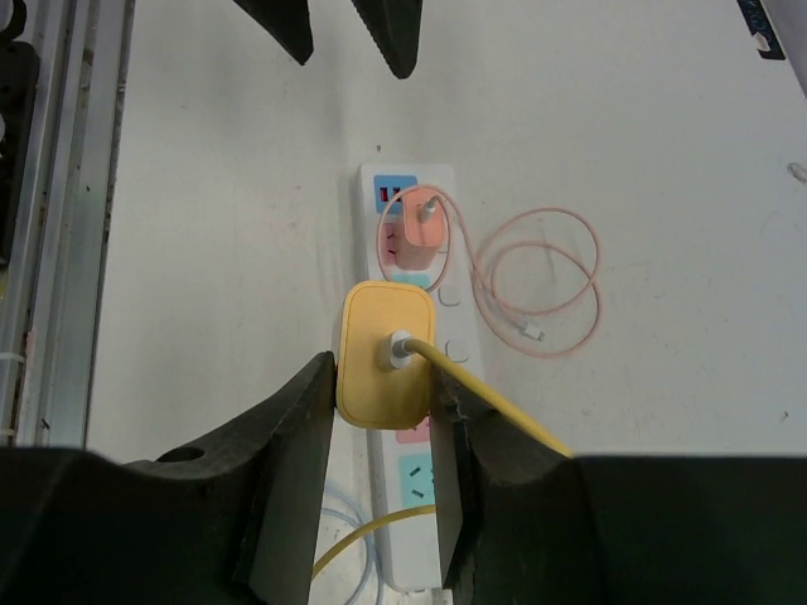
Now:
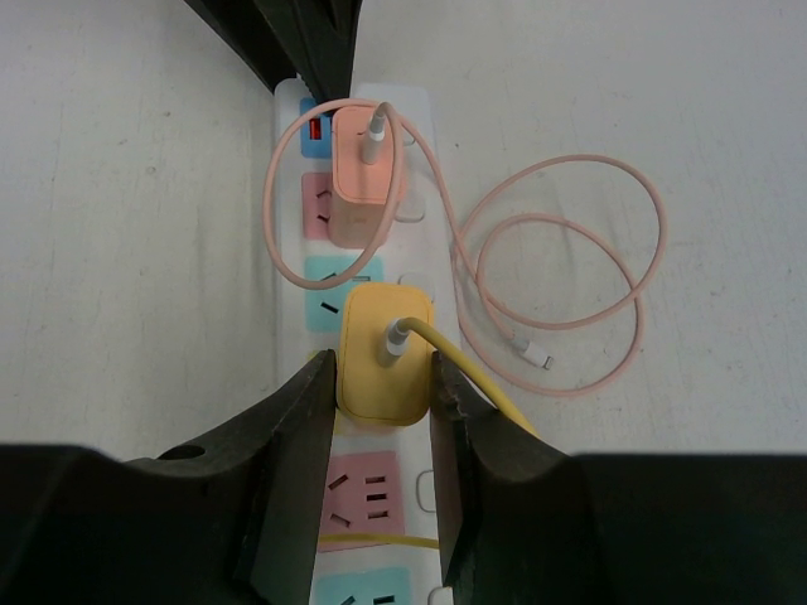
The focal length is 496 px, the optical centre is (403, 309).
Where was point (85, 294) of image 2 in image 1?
[263, 303]
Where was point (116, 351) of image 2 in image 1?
[285, 337]
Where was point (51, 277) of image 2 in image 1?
[242, 293]
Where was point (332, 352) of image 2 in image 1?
on the gripper
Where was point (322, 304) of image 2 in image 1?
hidden
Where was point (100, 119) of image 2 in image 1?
[258, 192]
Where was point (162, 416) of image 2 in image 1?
hidden
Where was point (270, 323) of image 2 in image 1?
hidden
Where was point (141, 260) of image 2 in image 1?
[293, 281]
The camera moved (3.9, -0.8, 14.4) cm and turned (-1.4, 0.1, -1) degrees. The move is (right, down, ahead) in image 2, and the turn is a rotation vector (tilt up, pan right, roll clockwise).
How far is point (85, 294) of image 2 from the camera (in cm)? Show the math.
Match in image 1: (263, 303)
Lens distortion: small
Without the rotation = (263, 303) rotated by (1.4, -0.1, 1) degrees = (262, 288)
Parallax in x = 262 − 85 = 177 px
Pixels from centre = 262 − 403 = -141 px
Depth = (focal length × move right − pixels from centre × move ahead) / parallax = (496 × 3.9 − (-141) × 14.4) / 177 = (1934.4 − (-2030.4)) / 177 = 3964.8 / 177 = 22.4 cm
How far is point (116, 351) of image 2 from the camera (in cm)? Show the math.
Match in image 1: (285, 337)
Lens distortion: small
Without the rotation = (285, 337) rotated by (1.4, -0.1, 1) degrees = (284, 323)
Parallax in x = 284 − 116 = 168 px
Pixels from centre = 284 − 403 = -119 px
Depth = (focal length × move right − pixels from centre × move ahead) / parallax = (496 × 3.9 − (-119) × 14.4) / 168 = (1934.4 − (-1713.6)) / 168 = 3648 / 168 = 21.7 cm
